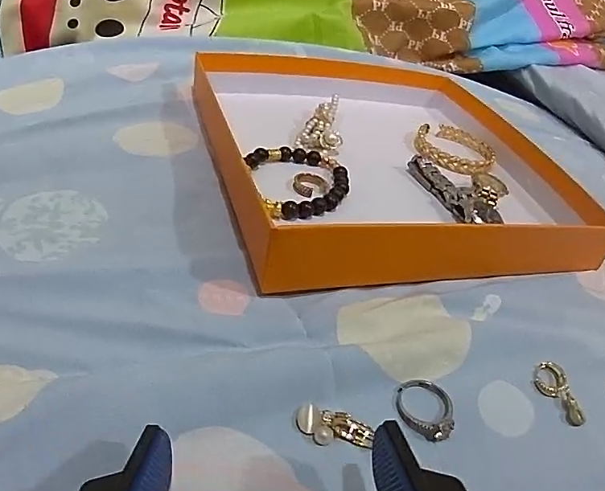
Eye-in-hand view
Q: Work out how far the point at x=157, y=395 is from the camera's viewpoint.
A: The depth is 14.5 centimetres.
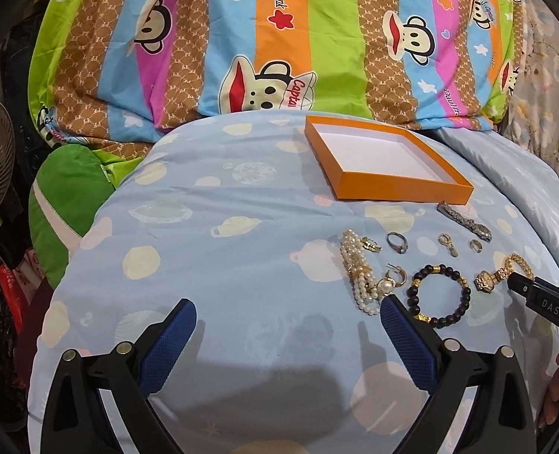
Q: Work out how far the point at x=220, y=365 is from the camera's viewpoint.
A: The depth is 11.2 centimetres.
